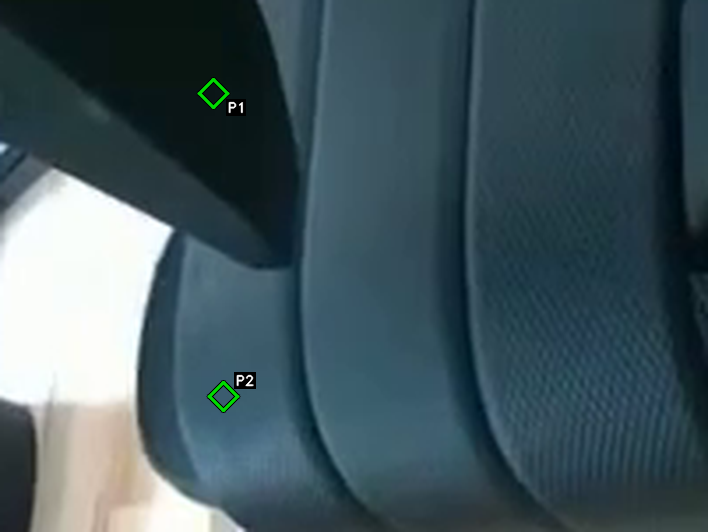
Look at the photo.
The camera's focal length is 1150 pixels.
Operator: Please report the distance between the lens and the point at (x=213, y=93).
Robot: 9.3 cm
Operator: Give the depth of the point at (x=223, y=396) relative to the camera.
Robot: 17.2 cm
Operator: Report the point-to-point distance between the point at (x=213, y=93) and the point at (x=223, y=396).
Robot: 8.6 cm
